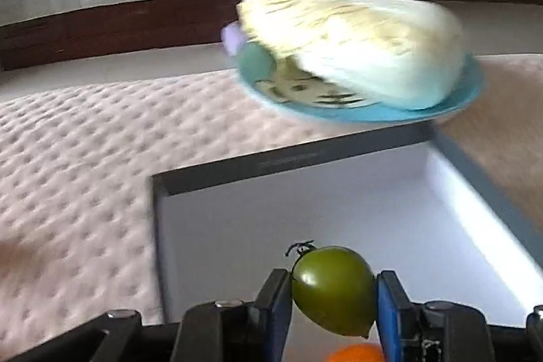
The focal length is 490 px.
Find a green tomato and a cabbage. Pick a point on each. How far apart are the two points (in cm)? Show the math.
Green tomato: pixel (333, 282), depth ≈ 14.0 cm
Cabbage: pixel (395, 52), depth ≈ 34.2 cm
Offset in the image plane ≈ 12.4 cm
Depth offset = 34.2 - 14.0 = 20.2 cm
Straight-line distance = √(offset in the image plane² + depth offset²) = √(12.4² + 20.2²) = 23.7 cm
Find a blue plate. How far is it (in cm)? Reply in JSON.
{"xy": [254, 60], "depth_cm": 40.8}
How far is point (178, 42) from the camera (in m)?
1.61
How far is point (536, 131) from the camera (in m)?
0.38
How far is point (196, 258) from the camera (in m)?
0.26
